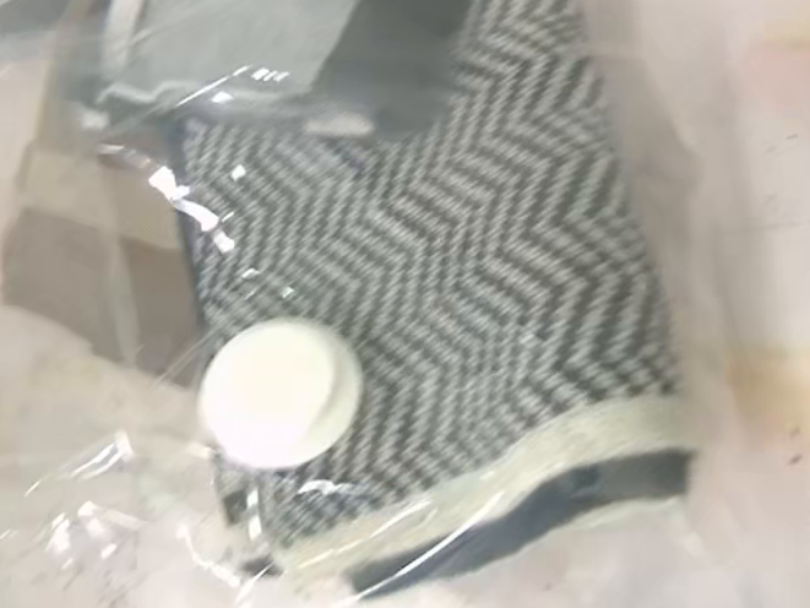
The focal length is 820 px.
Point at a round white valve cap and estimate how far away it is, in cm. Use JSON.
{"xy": [287, 380], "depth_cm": 27.8}
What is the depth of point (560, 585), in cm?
28.5
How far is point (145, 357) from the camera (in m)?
0.429
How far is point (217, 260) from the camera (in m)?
0.349
